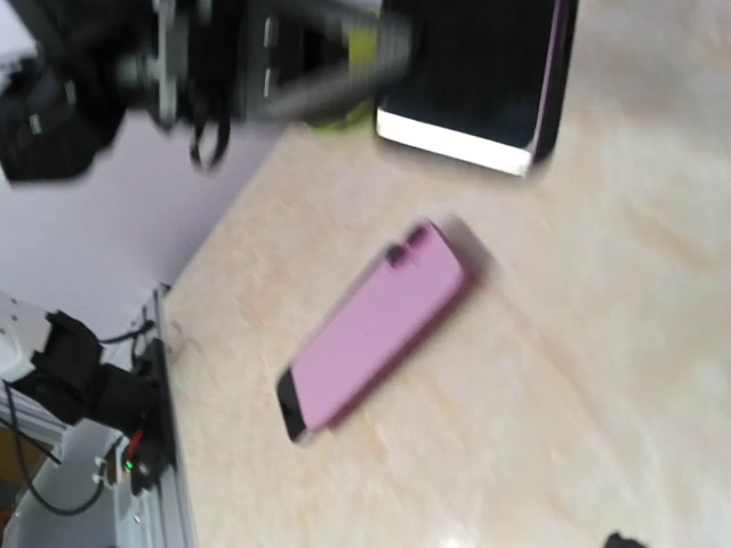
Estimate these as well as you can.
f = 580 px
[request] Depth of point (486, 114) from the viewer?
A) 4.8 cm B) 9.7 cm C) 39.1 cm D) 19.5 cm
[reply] D)
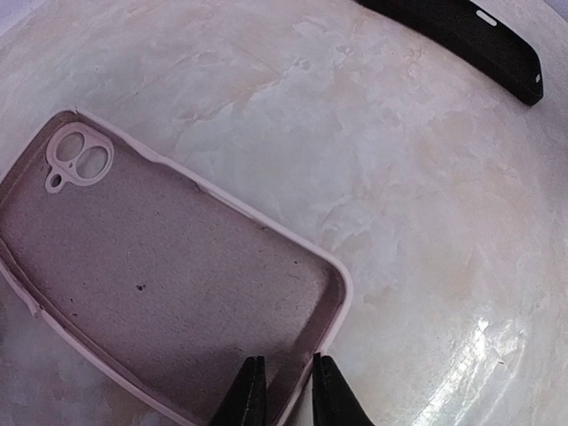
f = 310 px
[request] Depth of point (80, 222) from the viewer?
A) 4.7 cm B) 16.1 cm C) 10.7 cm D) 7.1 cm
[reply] C)
